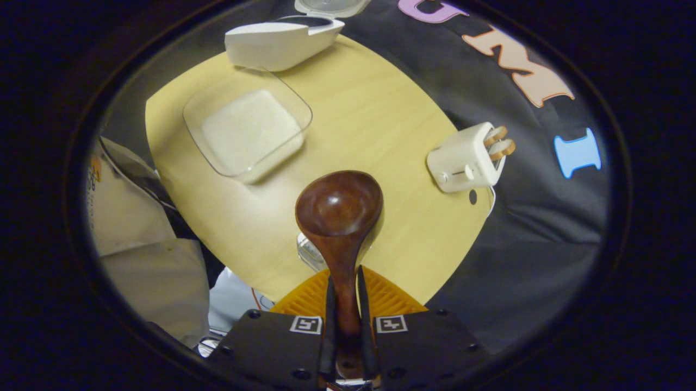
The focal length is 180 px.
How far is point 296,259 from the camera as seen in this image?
12.09 inches

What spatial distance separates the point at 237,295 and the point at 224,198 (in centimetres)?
94.0

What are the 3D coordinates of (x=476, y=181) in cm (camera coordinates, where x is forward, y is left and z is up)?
(30.2, -27.8, 4.5)

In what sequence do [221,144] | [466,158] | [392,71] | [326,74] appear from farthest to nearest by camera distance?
[392,71] > [326,74] > [466,158] > [221,144]

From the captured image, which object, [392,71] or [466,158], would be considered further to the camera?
[392,71]

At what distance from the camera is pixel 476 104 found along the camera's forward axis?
15.60 inches

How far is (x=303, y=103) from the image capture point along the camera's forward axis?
1.060ft

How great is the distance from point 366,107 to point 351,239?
38.6 cm

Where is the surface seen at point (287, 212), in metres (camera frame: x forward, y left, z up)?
(0.308, 0.112, -0.026)

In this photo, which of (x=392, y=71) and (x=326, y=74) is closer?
(x=326, y=74)

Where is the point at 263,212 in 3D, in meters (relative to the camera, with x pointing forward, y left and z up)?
(0.293, 0.156, -0.026)

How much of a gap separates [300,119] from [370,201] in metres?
0.286

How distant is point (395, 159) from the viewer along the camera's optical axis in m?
0.388

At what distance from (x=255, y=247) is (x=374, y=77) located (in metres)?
0.582

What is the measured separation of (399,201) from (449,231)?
0.708ft

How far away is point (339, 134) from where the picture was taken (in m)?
0.347

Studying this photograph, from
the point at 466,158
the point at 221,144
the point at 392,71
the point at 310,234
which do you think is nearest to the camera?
the point at 310,234

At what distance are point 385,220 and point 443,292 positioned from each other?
713mm

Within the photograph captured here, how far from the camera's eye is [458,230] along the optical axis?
462mm

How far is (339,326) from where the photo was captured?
0.077 m

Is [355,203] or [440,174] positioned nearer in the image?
[355,203]

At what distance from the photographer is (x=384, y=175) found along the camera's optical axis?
0.376m

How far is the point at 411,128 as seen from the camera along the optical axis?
0.412 m
